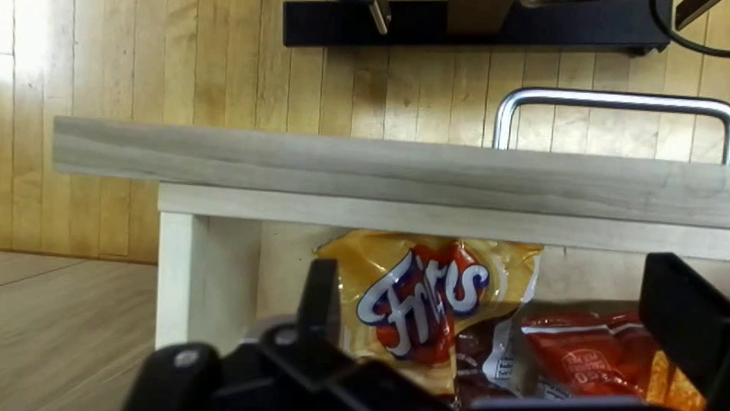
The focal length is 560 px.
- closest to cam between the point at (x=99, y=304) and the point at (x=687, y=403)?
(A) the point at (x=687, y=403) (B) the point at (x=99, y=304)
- (A)
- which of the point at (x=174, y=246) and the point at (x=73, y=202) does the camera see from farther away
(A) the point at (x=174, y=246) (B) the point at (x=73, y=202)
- (B)
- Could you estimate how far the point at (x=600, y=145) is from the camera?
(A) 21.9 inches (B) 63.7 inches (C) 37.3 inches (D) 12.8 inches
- (C)
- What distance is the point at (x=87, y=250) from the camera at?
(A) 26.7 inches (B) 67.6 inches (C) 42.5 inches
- (C)
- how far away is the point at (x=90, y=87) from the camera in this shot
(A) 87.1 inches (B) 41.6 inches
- (B)
